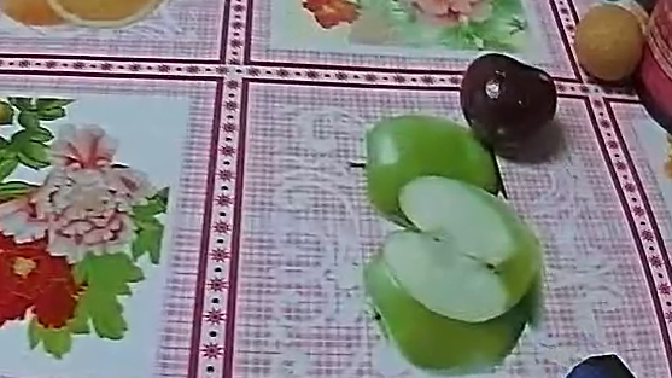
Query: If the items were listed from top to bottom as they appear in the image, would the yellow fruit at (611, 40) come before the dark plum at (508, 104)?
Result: yes
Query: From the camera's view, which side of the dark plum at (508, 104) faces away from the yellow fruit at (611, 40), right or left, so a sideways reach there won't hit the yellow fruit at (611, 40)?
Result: left
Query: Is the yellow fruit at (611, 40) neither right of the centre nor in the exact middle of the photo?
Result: no
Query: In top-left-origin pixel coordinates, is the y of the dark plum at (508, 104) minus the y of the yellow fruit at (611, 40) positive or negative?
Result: positive
